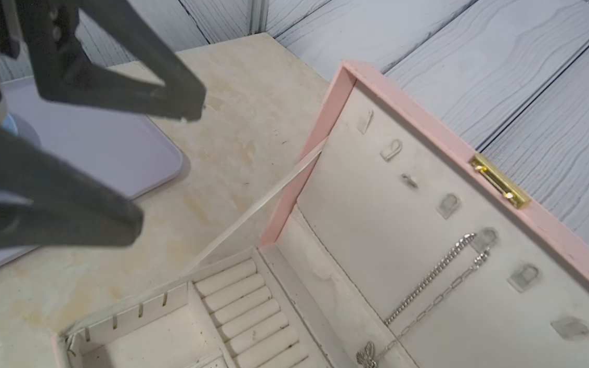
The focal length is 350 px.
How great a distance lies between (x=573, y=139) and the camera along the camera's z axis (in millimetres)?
446

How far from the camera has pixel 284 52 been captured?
706 mm

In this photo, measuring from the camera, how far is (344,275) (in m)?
0.276

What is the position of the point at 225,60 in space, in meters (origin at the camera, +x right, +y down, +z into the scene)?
(-0.129, -0.207, 0.656)

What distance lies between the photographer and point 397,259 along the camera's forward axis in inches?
9.34

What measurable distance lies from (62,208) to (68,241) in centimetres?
1.9

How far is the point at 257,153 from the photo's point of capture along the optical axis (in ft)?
1.652

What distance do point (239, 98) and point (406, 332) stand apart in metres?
0.448

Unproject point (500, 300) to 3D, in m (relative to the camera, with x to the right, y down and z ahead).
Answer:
(0.110, 0.059, 0.187)

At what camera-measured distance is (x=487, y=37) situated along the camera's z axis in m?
0.493

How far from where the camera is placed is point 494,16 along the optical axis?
486 mm

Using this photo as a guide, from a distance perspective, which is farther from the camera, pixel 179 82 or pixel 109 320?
pixel 109 320

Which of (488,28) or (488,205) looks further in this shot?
(488,28)

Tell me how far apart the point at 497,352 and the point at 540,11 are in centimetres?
42.7

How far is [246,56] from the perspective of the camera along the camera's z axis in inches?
26.72

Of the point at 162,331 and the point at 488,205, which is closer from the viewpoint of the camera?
the point at 488,205

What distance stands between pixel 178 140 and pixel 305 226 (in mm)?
273
